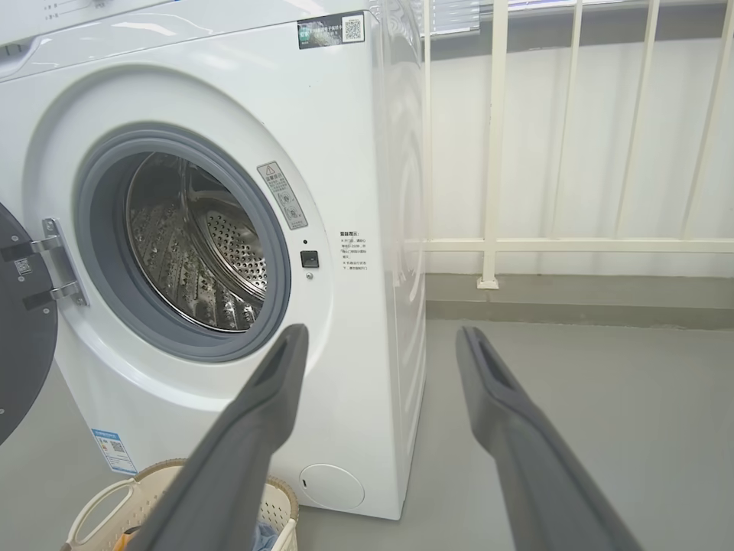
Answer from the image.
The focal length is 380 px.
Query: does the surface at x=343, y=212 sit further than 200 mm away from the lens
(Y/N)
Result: Y
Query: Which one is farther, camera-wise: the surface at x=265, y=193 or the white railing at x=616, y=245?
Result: white railing at x=616, y=245
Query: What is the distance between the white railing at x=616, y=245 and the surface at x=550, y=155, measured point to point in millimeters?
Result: 352
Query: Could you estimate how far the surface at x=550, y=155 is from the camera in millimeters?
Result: 1193
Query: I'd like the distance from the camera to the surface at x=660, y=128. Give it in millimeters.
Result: 1084
